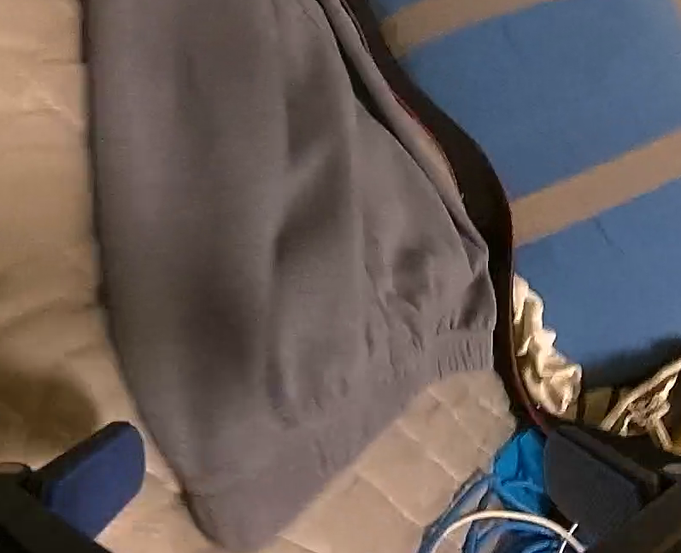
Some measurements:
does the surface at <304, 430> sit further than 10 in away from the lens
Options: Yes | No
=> No
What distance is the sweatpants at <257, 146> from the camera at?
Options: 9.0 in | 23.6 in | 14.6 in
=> 9.0 in
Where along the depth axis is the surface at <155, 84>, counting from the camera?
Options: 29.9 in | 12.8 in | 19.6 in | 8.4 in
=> 8.4 in
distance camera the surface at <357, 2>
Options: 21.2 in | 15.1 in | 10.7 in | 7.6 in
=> 21.2 in
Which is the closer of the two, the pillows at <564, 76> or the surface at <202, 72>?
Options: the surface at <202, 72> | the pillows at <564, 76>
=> the surface at <202, 72>
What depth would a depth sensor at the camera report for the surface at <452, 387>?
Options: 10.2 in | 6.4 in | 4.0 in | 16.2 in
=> 16.2 in
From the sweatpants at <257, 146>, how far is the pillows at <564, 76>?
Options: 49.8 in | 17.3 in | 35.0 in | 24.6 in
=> 17.3 in
